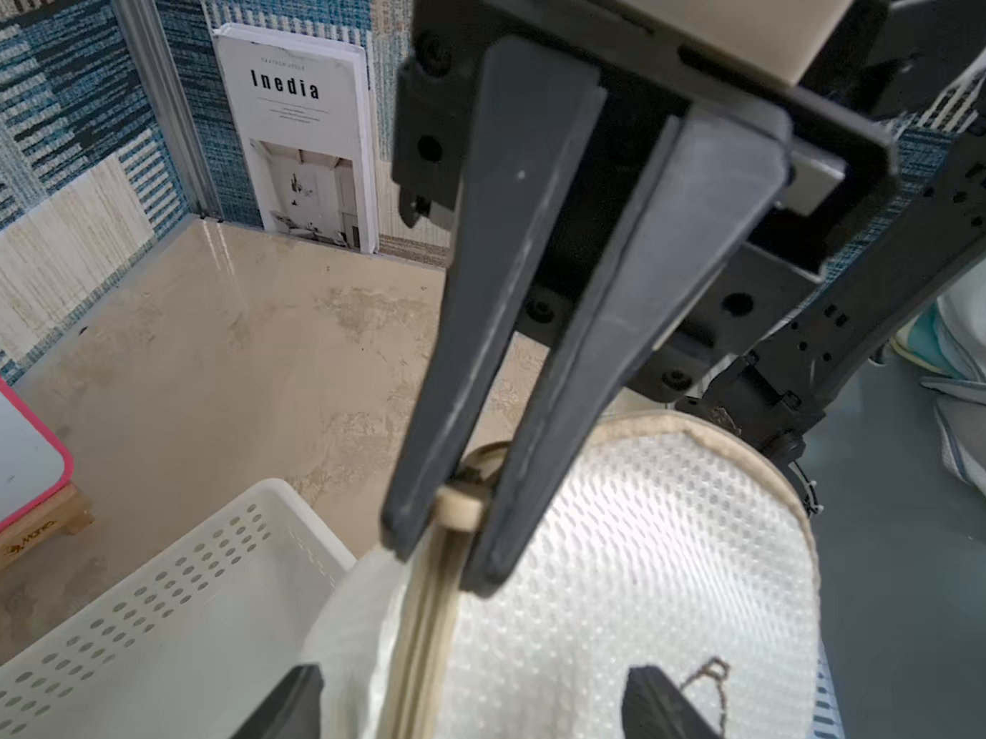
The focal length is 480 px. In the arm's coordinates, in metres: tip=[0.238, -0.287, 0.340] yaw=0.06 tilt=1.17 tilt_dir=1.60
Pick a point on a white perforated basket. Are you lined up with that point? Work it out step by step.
White perforated basket: at (74, 706)
Where the gripper would land if lowered straight down: (479, 688)
Gap right in the picture ≈ -0.262 m
Gap up in the picture ≈ 0.047 m (as if seen from straight overhead; perspective puts the point's pixel below the landing spot)
Picture right, in the arm's axes = (cos(yaw), sin(yaw)) = (cos(0.06), sin(0.06)) = (0.998, 0.060)
Picture up, in the arm's axes = (-sin(yaw), cos(yaw)) = (-0.060, 0.998)
Move = gap right * picture right + gap up * picture up = -0.262 * (0.998, 0.060) + 0.047 * (-0.060, 0.998) = (-0.264, 0.031) m
New position = tip + move = (0.238, -0.287) + (-0.264, 0.031) = (-0.026, -0.256) m
Length of the move = sqrt((-0.264)^2 + 0.031^2) = 0.266 m
Lined up (within 0.02 m)? 0.266 >= 0.02, so no
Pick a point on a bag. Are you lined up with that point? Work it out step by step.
Bag: at (632, 566)
Where the gripper would land if lowered straight down: (479, 688)
Gap right in the picture ≈ 0.036 m
Gap up in the picture ≈ 0.025 m
Picture right, in the arm's axes = (cos(yaw), sin(yaw)) = (cos(0.06), sin(0.06)) = (0.998, 0.060)
Picture up, in the arm's axes = (-sin(yaw), cos(yaw)) = (-0.060, 0.998)
Move = gap right * picture right + gap up * picture up = 0.036 * (0.998, 0.060) + 0.025 * (-0.060, 0.998) = (0.034, 0.027) m
New position = tip + move = (0.238, -0.287) + (0.034, 0.027) = (0.272, -0.260) m
Length of the move = sqrt(0.034^2 + 0.027^2) = 0.043 m
Lined up (within 0.02 m)? 0.043 >= 0.02, so no
